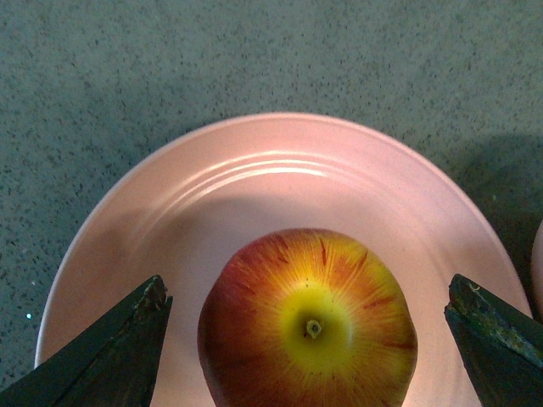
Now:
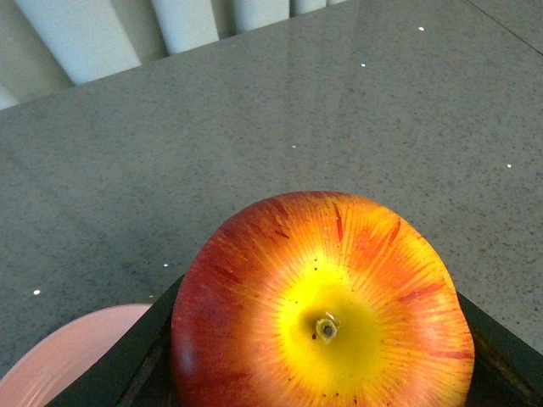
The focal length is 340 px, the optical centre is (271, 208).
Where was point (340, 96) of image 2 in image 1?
out of view
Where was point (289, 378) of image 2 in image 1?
moved
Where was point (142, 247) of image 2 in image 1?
[339, 72]
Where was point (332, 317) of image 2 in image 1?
moved
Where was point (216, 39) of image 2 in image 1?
out of view
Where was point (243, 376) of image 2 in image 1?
moved
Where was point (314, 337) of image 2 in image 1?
moved
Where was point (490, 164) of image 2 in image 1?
out of view
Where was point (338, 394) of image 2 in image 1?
moved
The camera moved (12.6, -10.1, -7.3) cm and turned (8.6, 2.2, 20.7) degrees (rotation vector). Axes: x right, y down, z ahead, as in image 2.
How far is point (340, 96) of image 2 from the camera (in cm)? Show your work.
Match in image 1: out of view, so can't triangulate
Depth ≈ 40.3 cm
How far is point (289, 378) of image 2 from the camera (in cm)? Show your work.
Match in image 1: it moved, so can't triangulate
Depth ≈ 6.3 cm
